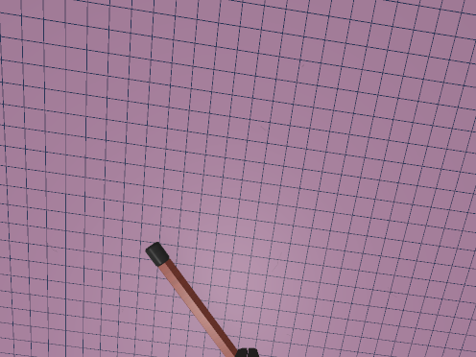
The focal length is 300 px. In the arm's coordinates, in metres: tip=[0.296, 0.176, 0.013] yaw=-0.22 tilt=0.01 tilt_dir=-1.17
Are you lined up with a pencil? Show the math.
Pencil: at (191, 299)
Where the gripper would land: (250, 322)
Error right in the image ≈ -0.036 m
Error up in the image ≈ 0.022 m
Image right, in the arm's axes = (cos(yaw), sin(yaw)) = (cos(-0.22), sin(-0.22)) = (0.976, -0.218)
Image up, in the arm's axes = (-sin(yaw), cos(yaw)) = (0.218, 0.976)
Move = error right * image right + error up * image up = -0.036 * (0.976, -0.218) + 0.022 * (0.218, 0.976) = (-0.030, 0.029) m
New position = tip + move = (0.296, 0.176) + (-0.030, 0.029) = (0.266, 0.205) m
Distance to move = sqrt((-0.030)^2 + 0.029^2) = 0.042 m
Lined up (within 0.02 m)? 0.042 >= 0.02, so no
